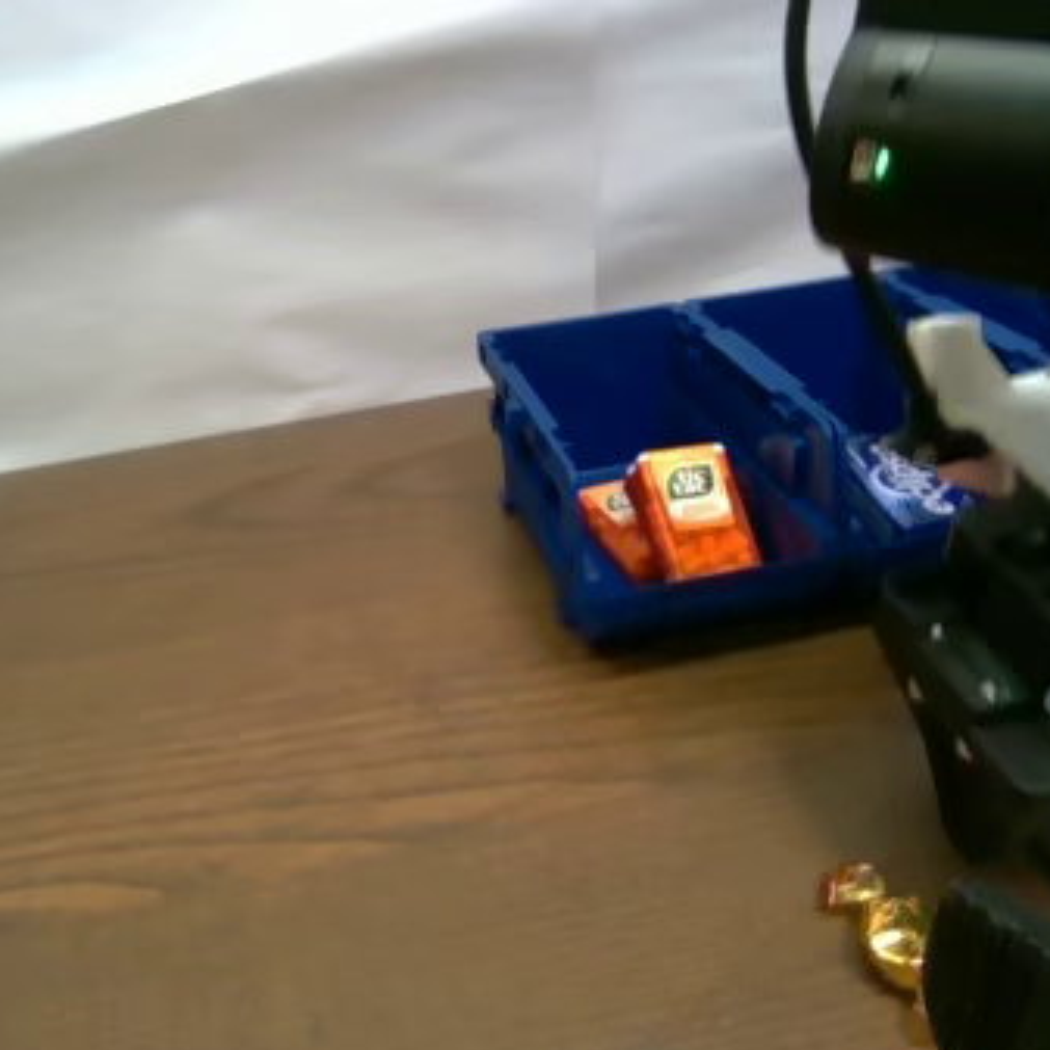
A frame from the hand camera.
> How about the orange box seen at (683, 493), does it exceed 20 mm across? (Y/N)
Y
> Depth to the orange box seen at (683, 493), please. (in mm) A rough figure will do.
Looking through the camera, the orange box seen at (683, 493) is about 395 mm away.
